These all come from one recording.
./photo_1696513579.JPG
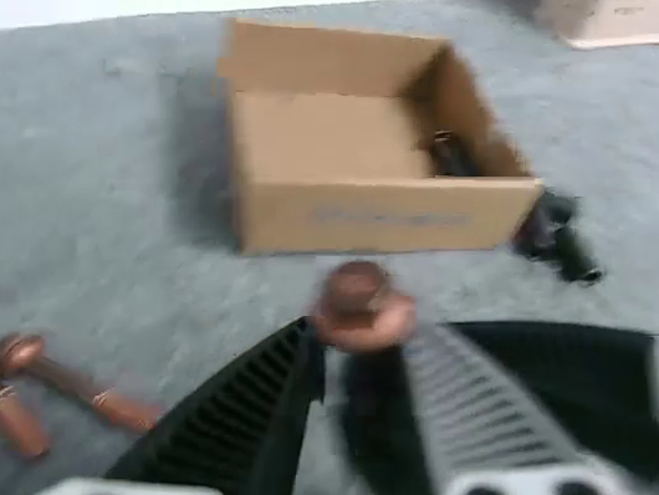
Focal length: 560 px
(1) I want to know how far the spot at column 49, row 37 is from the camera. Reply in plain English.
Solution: Measured from the camera, the spot at column 49, row 37 is 15.4 inches away.
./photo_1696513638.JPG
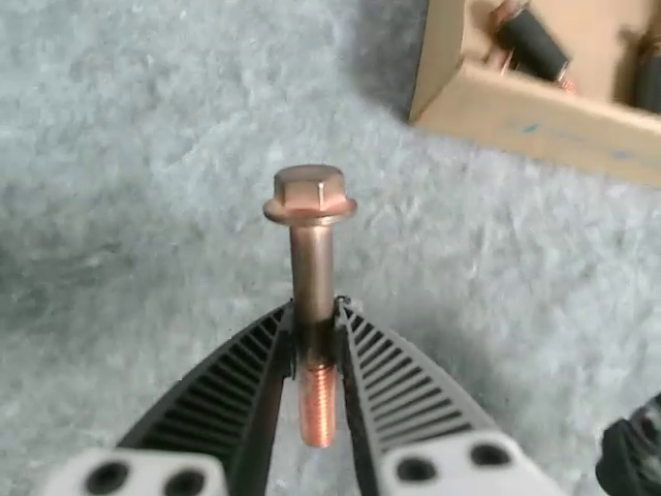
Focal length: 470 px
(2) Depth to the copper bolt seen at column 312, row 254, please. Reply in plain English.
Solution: From the lens, the copper bolt seen at column 312, row 254 is about 4.1 inches away.
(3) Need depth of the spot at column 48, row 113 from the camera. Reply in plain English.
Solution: The estimated depth of the spot at column 48, row 113 from the camera is 8.1 inches.
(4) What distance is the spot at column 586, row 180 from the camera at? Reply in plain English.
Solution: From where the picture was taken, the spot at column 586, row 180 is about 9.3 inches away.
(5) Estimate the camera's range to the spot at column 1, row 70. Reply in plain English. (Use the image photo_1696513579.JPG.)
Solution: The depth of the spot at column 1, row 70 is 14.2 inches.
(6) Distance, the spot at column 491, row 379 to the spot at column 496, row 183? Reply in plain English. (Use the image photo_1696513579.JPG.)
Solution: The 3D distance between the spot at column 491, row 379 and the spot at column 496, row 183 comes to 7.7 inches.
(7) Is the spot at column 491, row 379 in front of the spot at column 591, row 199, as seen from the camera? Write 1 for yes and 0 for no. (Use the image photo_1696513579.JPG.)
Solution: 1
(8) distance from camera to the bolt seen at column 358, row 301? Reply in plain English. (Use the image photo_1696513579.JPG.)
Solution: The camera is separated from the bolt seen at column 358, row 301 by 4.3 inches.
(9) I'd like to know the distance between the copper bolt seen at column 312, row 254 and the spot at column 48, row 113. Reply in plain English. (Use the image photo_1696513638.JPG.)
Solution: The straight-line distance between the copper bolt seen at column 312, row 254 and the spot at column 48, row 113 is 6.6 inches.
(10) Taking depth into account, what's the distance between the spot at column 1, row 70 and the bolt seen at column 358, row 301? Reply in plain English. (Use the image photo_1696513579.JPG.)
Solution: Measured point to point, the spot at column 1, row 70 and the bolt seen at column 358, row 301 are 13.8 inches apart.
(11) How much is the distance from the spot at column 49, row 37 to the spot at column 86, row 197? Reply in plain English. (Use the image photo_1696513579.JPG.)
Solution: The spot at column 49, row 37 and the spot at column 86, row 197 are 6.1 inches apart.
